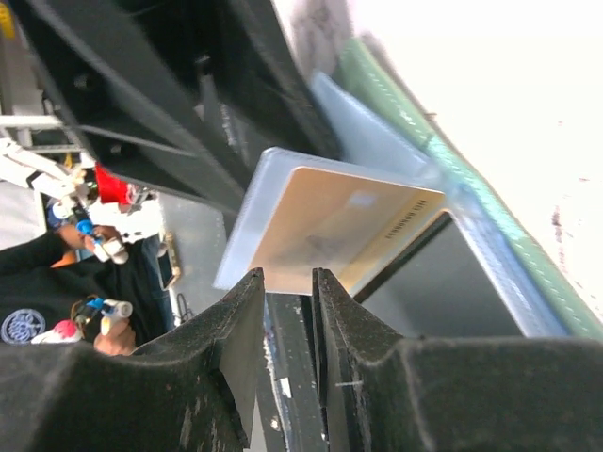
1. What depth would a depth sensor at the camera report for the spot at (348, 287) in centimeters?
Approximately 17.6 cm
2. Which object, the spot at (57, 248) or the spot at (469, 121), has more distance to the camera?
The spot at (57, 248)
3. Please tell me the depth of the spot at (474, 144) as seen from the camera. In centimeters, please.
Approximately 12.1 cm
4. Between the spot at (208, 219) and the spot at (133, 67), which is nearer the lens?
The spot at (133, 67)
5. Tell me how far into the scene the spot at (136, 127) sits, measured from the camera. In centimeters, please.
Approximately 13.5 cm
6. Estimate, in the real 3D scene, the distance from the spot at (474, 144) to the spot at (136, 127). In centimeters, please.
Approximately 11.9 cm
